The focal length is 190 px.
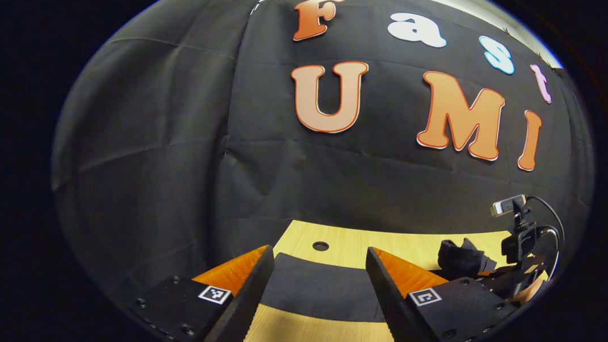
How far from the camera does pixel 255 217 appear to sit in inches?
29.59

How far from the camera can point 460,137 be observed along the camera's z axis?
46.1cm

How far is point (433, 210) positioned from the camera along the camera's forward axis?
0.57 meters

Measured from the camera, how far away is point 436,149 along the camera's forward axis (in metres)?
0.51

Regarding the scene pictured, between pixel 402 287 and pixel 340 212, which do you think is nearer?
pixel 402 287

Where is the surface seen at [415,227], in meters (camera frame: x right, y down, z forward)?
(0.449, 0.260, 0.606)

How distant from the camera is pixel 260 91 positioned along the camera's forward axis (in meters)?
0.68

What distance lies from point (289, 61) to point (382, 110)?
44.5 cm

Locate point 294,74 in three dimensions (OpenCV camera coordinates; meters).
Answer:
(-0.047, -0.440, 0.644)

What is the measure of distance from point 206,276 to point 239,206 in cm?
69.7

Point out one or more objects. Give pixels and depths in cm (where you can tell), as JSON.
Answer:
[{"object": "jeans", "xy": [322, 290]}, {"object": "black cloth wall", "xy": [185, 165], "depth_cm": 55.2}]

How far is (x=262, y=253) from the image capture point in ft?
0.45

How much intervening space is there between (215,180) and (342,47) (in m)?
0.79

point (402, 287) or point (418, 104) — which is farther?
point (418, 104)

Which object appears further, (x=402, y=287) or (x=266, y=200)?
(x=266, y=200)

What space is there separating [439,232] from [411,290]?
0.76 m

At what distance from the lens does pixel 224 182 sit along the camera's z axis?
28.57 inches

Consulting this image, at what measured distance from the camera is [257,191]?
2.492 feet
